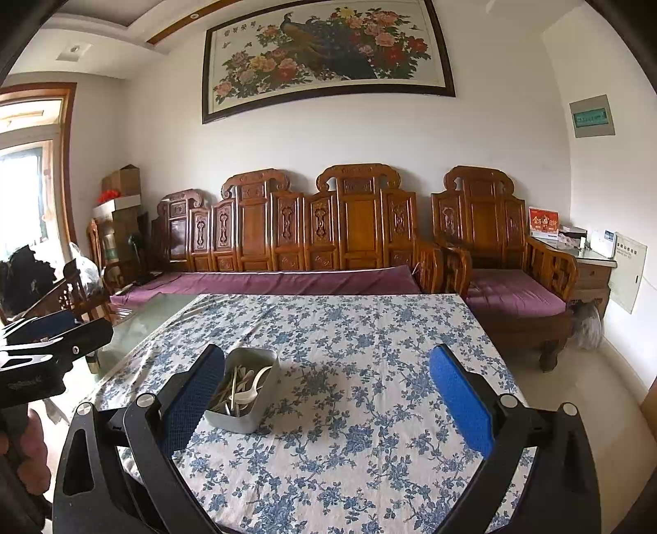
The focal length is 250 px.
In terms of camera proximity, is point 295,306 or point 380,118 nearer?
point 295,306

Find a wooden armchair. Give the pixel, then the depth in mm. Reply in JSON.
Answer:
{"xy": [489, 230], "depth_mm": 1359}

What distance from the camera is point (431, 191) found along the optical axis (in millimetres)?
1453

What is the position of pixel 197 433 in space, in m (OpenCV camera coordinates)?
(-0.254, 0.306, 0.379)

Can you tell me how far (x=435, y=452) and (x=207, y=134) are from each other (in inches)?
84.84

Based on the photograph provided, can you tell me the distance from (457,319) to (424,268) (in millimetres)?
491

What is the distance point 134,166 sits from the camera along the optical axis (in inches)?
66.75

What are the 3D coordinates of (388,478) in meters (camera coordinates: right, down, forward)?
(0.096, 0.313, 0.293)

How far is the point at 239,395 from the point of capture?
0.446 metres

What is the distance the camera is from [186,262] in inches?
69.99

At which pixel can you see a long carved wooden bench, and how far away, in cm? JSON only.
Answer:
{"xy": [312, 230], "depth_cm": 157.6}

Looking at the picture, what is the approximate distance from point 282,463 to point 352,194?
1.446 metres

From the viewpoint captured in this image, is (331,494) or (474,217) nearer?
(331,494)

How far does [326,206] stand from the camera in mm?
1546

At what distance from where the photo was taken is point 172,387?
0.076m

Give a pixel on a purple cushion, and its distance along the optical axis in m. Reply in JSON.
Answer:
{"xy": [288, 281], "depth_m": 1.410}

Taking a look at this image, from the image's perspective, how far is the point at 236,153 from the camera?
1.582 m

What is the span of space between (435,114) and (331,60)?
78.4cm

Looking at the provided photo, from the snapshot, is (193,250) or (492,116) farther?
(193,250)

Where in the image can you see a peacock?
(329, 54)

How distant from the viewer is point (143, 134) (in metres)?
1.603
